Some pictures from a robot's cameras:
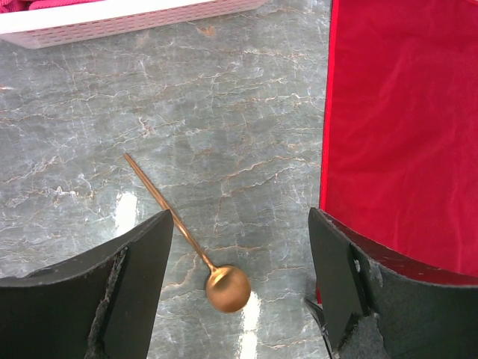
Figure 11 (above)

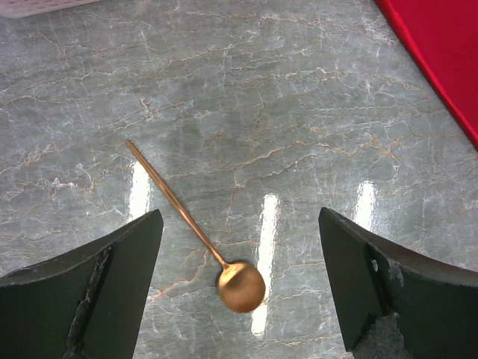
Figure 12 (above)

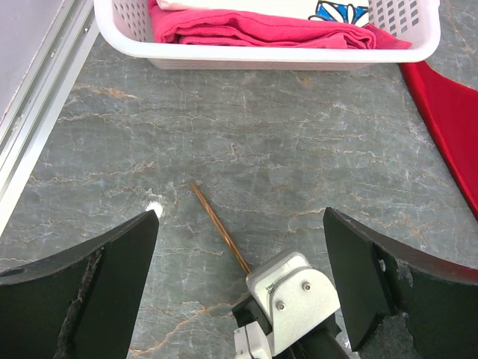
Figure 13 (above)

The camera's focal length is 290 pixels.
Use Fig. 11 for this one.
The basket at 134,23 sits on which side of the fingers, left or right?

left

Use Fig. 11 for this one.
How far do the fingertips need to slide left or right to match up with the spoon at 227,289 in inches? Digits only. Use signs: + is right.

-0.6

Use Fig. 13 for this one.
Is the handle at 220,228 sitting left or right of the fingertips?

left

